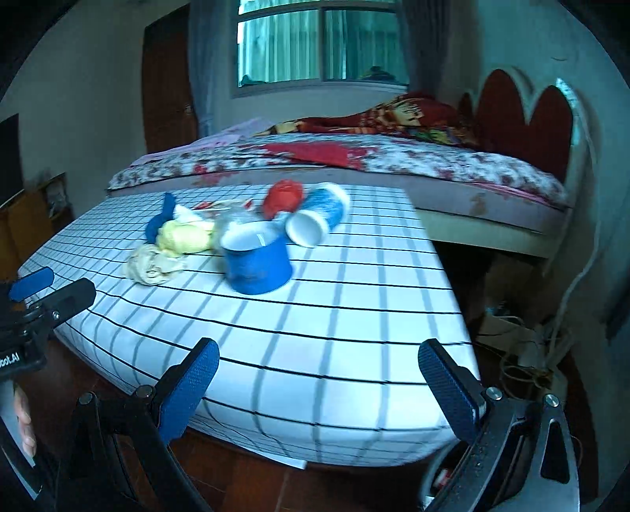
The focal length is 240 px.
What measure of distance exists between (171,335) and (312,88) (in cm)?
214.2

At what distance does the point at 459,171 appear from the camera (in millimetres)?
549

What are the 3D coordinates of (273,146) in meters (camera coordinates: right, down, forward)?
(-0.134, -0.387, 0.668)

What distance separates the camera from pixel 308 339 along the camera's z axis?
0.195 meters

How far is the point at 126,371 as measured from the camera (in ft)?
0.574

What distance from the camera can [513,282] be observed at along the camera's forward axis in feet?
2.350

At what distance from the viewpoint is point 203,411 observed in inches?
6.51

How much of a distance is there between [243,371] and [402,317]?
0.144m

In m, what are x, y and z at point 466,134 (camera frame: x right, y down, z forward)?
(0.843, -0.772, 1.013)

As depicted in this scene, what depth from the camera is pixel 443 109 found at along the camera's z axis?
1035mm

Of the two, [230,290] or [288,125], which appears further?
[288,125]

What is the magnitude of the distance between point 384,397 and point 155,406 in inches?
5.58

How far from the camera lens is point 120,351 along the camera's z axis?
0.181 m

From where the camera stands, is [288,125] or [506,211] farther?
[288,125]

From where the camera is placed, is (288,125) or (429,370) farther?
(288,125)

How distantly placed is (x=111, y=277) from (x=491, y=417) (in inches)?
17.52

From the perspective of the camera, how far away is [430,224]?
2.148ft

